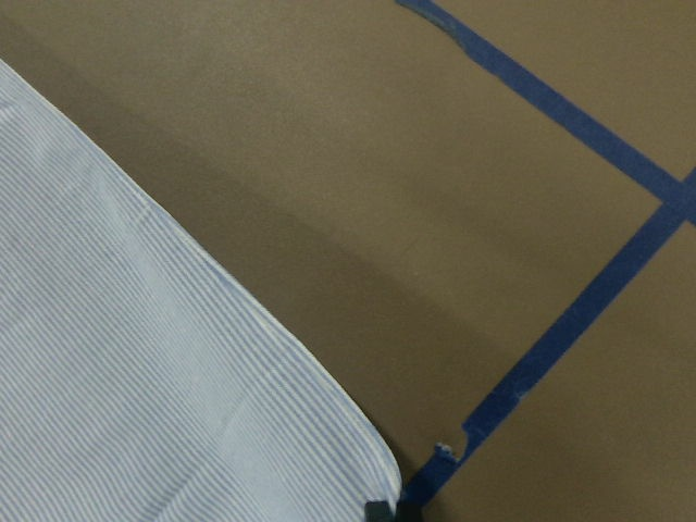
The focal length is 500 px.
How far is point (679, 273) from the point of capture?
0.185 m

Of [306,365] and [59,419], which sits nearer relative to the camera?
[306,365]

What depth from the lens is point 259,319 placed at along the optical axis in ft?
0.642

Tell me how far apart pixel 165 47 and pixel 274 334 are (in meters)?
0.149

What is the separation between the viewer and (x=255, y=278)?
8.41 inches

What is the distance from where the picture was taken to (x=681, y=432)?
0.178 meters

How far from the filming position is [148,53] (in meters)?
0.239

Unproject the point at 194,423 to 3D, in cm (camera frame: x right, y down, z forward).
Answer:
(-6.3, 6.6, 20.3)

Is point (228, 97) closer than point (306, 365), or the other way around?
point (306, 365)

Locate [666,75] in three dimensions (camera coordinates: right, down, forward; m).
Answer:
(0.124, -0.072, 0.195)

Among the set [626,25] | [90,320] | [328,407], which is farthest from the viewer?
[90,320]

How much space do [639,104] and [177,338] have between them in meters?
0.207

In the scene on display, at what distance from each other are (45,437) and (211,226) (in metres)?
0.117

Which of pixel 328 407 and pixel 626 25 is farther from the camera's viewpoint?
pixel 626 25

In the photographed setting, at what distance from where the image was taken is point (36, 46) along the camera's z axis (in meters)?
0.252

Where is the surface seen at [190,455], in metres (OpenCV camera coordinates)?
(-0.063, 0.078, 0.200)

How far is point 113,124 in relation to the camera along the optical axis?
0.776ft

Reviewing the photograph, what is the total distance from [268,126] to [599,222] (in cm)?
14.2

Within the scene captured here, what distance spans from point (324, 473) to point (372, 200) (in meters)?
0.106

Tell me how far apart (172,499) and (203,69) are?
18.6 cm

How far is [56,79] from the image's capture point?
0.808ft

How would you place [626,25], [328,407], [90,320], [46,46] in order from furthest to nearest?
[46,46] → [90,320] → [626,25] → [328,407]

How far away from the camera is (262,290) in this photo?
212 millimetres
